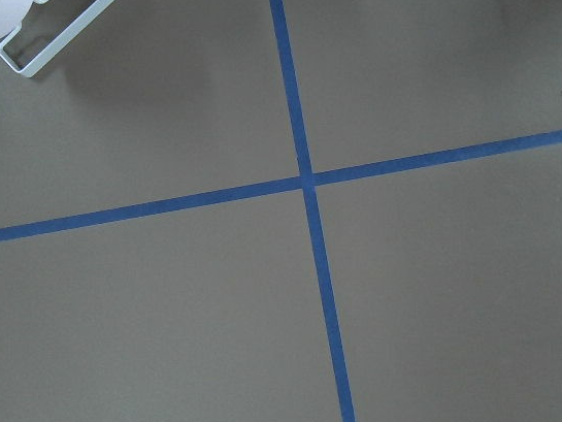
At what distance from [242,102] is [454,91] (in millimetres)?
165

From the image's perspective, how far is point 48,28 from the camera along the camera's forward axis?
38.5 centimetres

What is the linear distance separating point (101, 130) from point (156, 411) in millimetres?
228

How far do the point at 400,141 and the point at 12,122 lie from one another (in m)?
0.310

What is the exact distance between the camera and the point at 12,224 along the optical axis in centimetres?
38.8

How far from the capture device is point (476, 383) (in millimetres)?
372

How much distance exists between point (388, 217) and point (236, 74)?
16.3 cm

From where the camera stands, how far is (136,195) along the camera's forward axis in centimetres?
38.4

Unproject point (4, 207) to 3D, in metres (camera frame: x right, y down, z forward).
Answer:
(-0.223, -0.002, 0.388)

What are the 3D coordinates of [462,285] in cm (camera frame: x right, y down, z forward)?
(14.1, 5.8, 37.2)

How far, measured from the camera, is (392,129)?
37.4 centimetres

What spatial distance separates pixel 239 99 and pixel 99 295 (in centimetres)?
19.2

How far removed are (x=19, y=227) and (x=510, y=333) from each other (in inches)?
15.70

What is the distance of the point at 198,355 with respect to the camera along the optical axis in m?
0.382

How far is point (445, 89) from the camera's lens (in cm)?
37.2

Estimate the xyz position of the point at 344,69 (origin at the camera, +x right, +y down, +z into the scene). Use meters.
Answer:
(0.050, -0.110, 0.375)

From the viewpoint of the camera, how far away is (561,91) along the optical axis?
14.48 inches

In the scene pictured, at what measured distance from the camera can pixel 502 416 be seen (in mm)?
371
